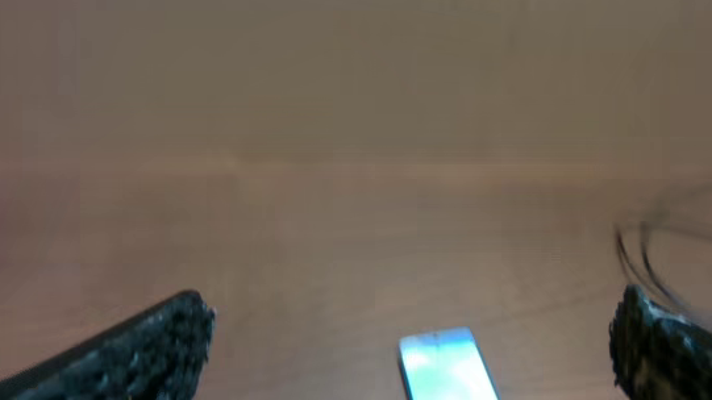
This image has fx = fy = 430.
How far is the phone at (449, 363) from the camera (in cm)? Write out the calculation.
Physical size ≈ 7.6 cm
Edge pixels: (400, 363), (483, 363)
Size in the image = 483 - 400 = 83 px
Distance from the camera = focal length × physical size / size in the image = 430 × 7.6 / 83 = 39.4 cm
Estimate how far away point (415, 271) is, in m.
0.474
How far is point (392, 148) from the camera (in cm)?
65.6
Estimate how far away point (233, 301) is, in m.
0.408
